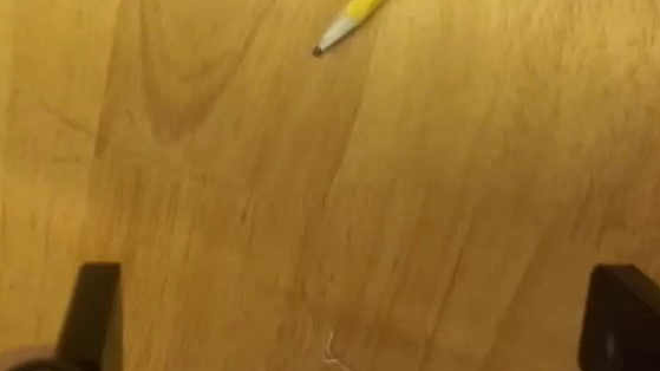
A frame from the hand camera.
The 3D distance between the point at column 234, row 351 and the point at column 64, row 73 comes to 0.101 m.
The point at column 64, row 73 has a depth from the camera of 0.256 m.
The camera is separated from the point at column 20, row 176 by 0.266 m.
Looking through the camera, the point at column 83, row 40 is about 0.253 m away.
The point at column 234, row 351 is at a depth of 0.271 m.
